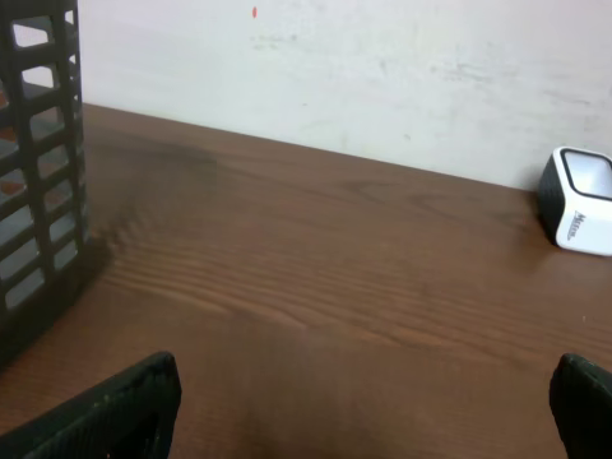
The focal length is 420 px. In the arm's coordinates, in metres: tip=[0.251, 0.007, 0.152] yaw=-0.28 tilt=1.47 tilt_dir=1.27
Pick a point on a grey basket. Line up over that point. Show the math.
Grey basket: pixel (18, 161)
Going straight down, the gripper lands: below the image
Offset right in the image: about -0.170 m
Offset up in the image: about 0.130 m
Image right, in the arm's axes = (cos(yaw), sin(yaw)) = (cos(-0.28), sin(-0.28)) = (0.961, -0.276)
Image up, in the arm's axes = (-sin(yaw), cos(yaw)) = (0.276, 0.961)
Move = offset right * image right + offset up * image up = -0.170 * (0.961, -0.276) + 0.130 * (0.276, 0.961) = (-0.127, 0.172) m
New position = tip + move = (0.251, 0.007) + (-0.127, 0.172) = (0.124, 0.179) m
Length of the move = sqrt((-0.127)^2 + 0.172^2) = 0.214 m
Lined up before moving (within 0.02 m)? 0.214 >= 0.02, so no
